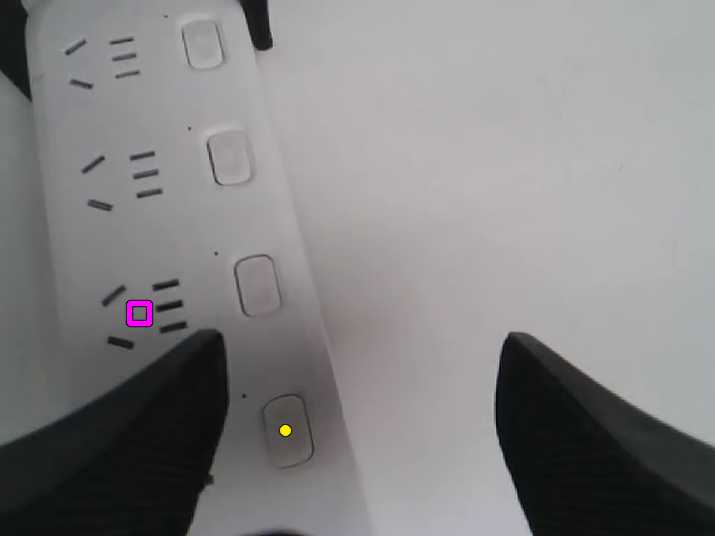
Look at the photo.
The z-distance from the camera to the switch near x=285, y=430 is 148 mm.
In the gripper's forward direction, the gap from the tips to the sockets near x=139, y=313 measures 38 mm.
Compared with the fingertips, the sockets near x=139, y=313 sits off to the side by 61 mm left.
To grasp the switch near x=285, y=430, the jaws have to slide left.
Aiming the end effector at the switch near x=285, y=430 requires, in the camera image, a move down.
